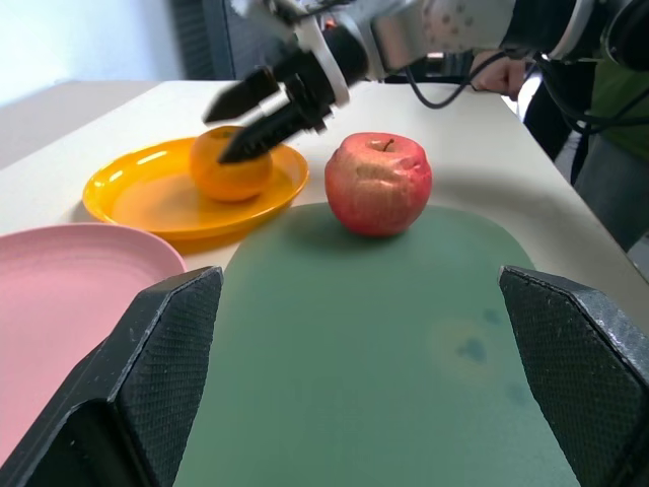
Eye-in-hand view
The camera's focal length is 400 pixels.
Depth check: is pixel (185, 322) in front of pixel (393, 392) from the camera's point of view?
Yes
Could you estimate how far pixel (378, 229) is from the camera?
29.2 cm
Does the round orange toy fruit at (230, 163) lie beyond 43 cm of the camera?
No
